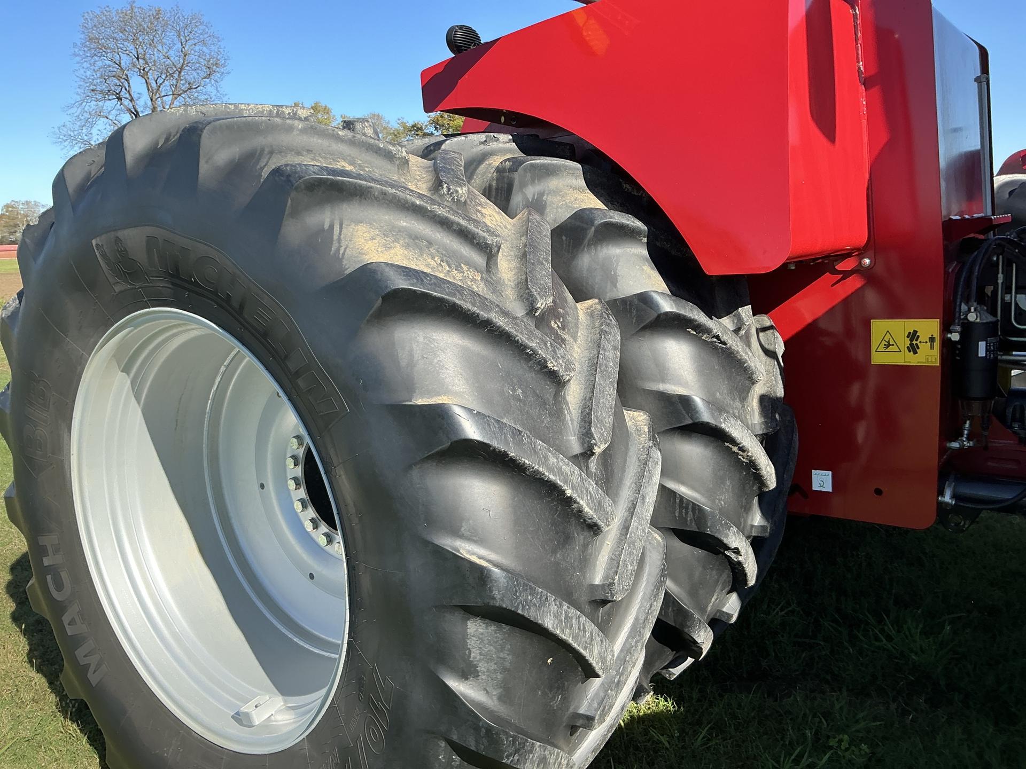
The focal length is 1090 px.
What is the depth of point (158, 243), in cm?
292.2
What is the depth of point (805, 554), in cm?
478.9
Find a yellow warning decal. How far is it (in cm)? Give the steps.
Location: (907, 343)
Edge pixels: (873, 340), (940, 344)
Size in pixels = sqrt((940 - 873)**2 + (344 - 340)**2) = 67 px
Actual size ~ 20.0 cm
Distance from the camera = focal length * actual size / size in pixels = 1090 * 20.0 / 67 = 325.4 cm
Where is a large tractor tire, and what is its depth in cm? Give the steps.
Location: (667, 376)
Edge pixels: (564, 142), (753, 589)
Size in pixels = sqrt((753 - 564)**2 + (589 - 142)**2) = 485 px
Actual size ~ 138.0 cm
Distance from the camera = focal length * actual size / size in pixels = 1090 * 138.0 / 485 = 310.1 cm
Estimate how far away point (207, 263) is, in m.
2.819
